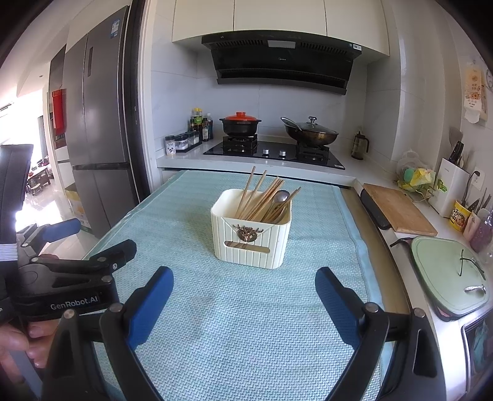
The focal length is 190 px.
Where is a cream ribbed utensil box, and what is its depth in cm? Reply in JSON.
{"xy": [247, 242], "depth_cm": 38.1}
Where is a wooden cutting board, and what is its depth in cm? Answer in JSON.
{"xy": [404, 217], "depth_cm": 44.2}
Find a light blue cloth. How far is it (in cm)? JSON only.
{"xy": [237, 332], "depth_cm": 28.4}
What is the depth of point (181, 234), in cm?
50.5
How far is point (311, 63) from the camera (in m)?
0.82
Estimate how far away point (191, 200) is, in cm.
66.4
